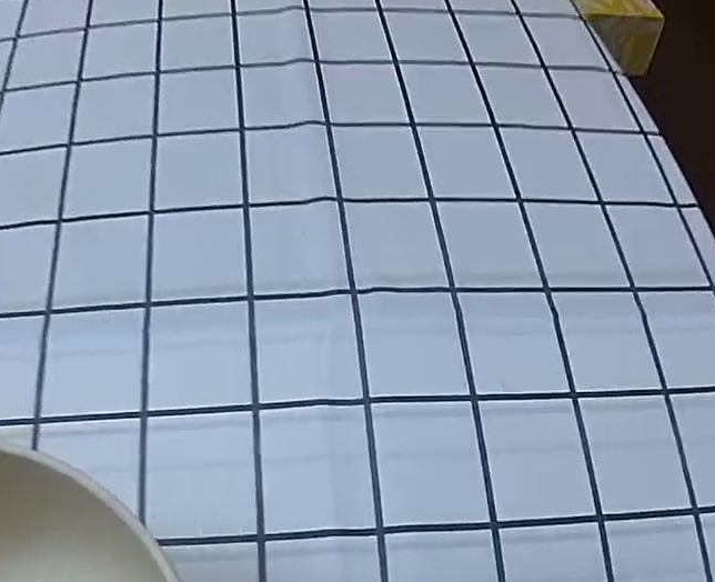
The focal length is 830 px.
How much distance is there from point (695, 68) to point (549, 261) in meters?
1.63

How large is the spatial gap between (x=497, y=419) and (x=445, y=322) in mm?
44

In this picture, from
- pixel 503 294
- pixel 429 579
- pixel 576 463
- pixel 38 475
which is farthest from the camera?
pixel 503 294

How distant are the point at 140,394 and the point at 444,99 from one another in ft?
0.68

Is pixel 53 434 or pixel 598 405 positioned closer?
pixel 53 434

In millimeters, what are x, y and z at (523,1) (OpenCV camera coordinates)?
(100, -171, 458)

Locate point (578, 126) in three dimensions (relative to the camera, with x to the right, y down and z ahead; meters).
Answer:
(0.109, -0.084, 0.393)

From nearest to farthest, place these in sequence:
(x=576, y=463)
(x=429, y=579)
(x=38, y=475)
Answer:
(x=38, y=475) → (x=429, y=579) → (x=576, y=463)

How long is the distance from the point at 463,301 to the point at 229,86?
15.9cm

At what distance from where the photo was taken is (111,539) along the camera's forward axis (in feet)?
0.52

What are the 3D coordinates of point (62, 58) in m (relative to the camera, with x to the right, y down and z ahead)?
(-0.146, -0.127, 0.402)

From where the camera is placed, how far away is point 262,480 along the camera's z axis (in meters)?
0.27

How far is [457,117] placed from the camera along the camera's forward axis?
38.8 centimetres

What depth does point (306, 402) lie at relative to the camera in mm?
289

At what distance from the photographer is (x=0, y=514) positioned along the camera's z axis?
0.530ft

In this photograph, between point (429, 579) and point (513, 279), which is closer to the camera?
point (429, 579)

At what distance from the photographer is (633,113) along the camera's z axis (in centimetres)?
40.5

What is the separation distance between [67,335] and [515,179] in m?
0.20

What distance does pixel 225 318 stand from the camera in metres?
0.31

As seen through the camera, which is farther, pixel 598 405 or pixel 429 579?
pixel 598 405

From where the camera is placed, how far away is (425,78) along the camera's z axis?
0.40m

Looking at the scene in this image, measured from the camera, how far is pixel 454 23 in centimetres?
43.6

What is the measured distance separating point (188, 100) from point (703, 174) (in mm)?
1346
